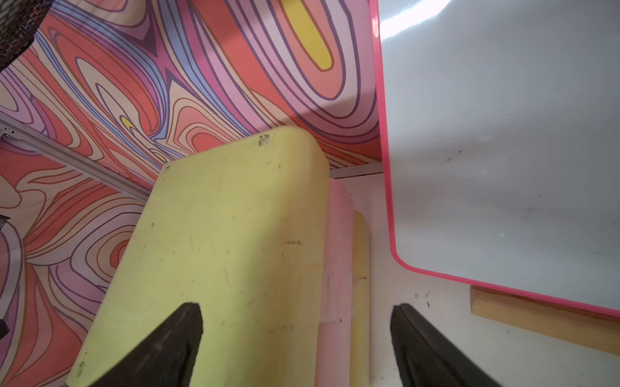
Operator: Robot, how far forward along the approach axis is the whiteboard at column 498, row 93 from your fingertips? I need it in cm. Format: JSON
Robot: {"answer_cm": 9.8}
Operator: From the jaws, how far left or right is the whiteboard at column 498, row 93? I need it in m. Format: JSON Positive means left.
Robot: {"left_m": -0.132}
